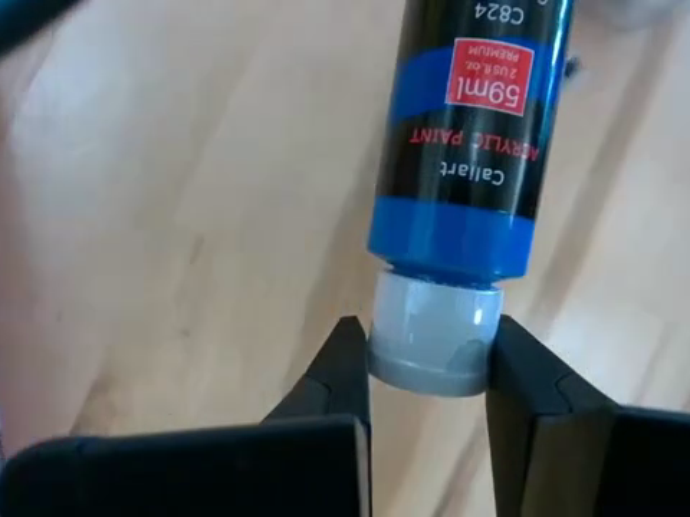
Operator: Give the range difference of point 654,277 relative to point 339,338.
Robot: About 11.1 centimeters
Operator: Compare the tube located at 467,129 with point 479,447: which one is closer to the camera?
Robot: The tube located at 467,129
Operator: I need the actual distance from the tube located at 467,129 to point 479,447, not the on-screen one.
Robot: About 14.7 centimeters
